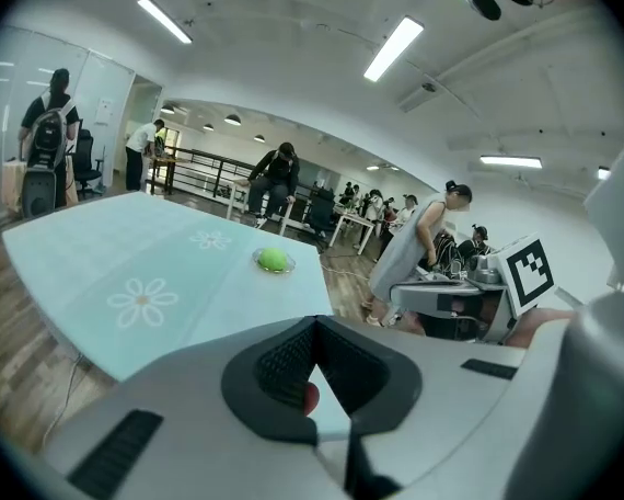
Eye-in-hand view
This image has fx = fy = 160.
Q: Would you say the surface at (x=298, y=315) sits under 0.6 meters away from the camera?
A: Yes
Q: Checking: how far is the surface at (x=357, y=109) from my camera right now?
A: Estimated at 2.622 meters.
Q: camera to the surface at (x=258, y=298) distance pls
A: Roughly 0.431 meters from the viewpoint.
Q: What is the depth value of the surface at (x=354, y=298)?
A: I'd estimate 1.959 meters.
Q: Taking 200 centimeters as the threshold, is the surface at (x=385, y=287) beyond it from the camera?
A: No
